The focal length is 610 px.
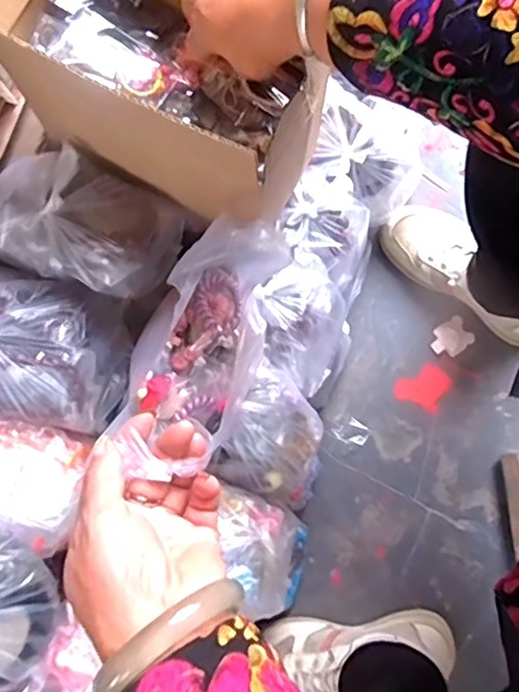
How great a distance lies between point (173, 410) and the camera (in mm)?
543

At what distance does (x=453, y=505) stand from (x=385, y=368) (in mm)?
181

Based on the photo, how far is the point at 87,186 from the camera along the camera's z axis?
1.864 feet

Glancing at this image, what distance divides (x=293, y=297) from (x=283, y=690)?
14.38 inches

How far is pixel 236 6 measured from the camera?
364mm

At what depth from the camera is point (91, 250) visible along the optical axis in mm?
554

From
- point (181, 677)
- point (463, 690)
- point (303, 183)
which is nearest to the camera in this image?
point (181, 677)

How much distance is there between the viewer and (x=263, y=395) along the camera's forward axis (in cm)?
58.2

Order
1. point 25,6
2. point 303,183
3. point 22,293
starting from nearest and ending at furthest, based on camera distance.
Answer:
point 25,6 < point 22,293 < point 303,183

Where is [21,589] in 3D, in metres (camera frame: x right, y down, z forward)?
(-0.183, 0.187, 0.527)

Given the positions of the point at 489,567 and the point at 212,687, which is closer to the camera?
the point at 212,687

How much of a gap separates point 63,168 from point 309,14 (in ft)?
0.973

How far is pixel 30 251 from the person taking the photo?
1.825 feet

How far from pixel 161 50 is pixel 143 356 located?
26.2cm

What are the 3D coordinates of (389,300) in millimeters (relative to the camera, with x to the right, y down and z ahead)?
(169, -60, 777)

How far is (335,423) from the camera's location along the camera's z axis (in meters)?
0.759

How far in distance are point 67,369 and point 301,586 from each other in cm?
38.6

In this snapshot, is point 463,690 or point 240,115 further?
point 463,690

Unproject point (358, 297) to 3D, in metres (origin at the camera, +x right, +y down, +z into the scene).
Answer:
(0.128, -0.065, 0.777)

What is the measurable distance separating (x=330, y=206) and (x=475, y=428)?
13.17 inches

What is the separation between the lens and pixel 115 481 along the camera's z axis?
0.339 metres

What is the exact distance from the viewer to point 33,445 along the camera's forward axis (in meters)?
0.563

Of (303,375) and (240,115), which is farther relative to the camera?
(303,375)
